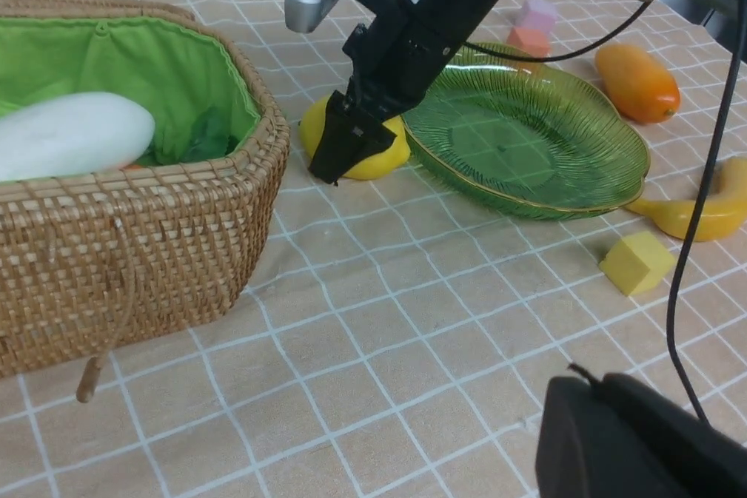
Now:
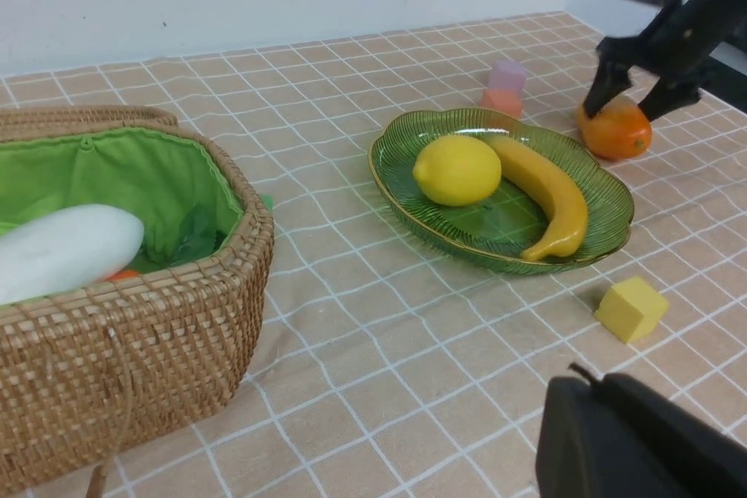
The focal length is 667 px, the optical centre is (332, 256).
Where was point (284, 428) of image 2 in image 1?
[281, 343]
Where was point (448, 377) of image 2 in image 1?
[448, 310]
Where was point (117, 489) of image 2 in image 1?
[110, 383]
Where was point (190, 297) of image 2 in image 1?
[201, 196]
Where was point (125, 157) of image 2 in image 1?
[140, 48]
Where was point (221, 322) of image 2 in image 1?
[229, 227]
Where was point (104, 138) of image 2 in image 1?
[120, 26]
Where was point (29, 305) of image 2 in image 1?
[35, 183]
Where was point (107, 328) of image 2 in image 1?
[114, 217]
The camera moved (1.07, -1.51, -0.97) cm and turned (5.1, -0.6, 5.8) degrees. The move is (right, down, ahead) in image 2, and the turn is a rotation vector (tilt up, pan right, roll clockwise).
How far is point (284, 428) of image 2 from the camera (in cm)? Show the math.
Same point in image 1: (281, 343)
Lens distortion: small
With the camera's turn undone = (281, 343) rotated by (-5.1, 0.6, -5.8) degrees = (299, 409)
Shift in y = 409 - 428 = -19 px
Pixels from centre = 409 - 256 = 153 px
Depth = (focal length * move down - pixels from centre * move ahead) / shift = (667 * (-1.51) - 153 * (-0.97)) / (-19) = (-1007.17 - (-148.41)) / (-19) = -858.76 / (-19) = 45.2 cm
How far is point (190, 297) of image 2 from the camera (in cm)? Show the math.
Same point in image 1: (201, 196)
Lens distortion: small
With the camera's turn undone = (201, 196) rotated by (-5.1, 0.6, -5.8) degrees = (206, 269)
Shift in y = 269 - 297 = -28 px
Pixels from centre = 269 - 256 = 13 px
Depth = (focal length * move down - pixels from centre * move ahead) / shift = (667 * (-1.51) - 13 * (-0.97)) / (-28) = (-1007.17 - (-12.61)) / (-28) = -994.56 / (-28) = 35.5 cm
